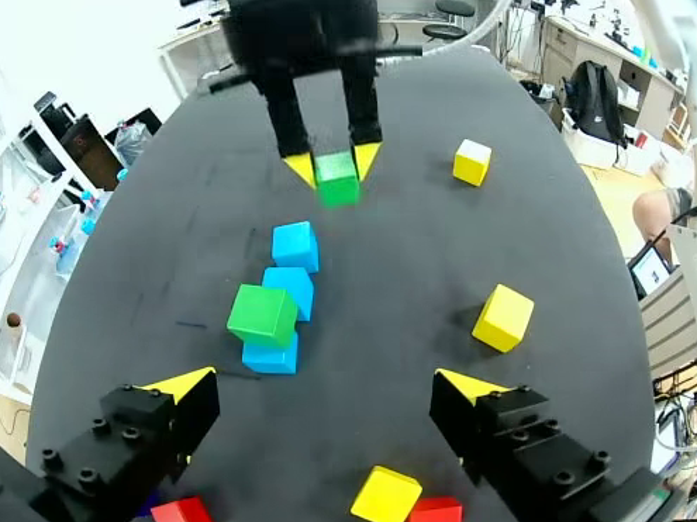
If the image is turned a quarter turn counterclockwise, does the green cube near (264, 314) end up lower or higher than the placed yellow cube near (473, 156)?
lower

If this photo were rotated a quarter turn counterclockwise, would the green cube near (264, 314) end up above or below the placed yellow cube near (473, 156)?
below

